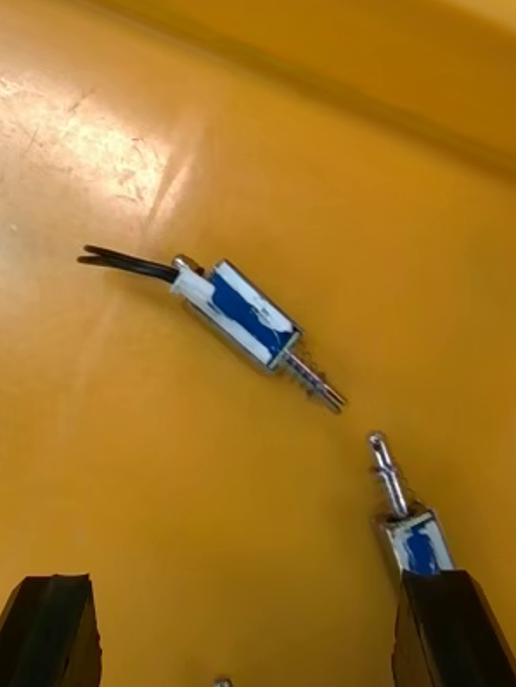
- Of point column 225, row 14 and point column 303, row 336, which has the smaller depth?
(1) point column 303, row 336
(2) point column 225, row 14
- 2
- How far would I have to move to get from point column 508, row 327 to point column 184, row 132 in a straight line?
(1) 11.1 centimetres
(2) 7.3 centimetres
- 1
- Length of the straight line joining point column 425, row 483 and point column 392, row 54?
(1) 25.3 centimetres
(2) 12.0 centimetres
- 2
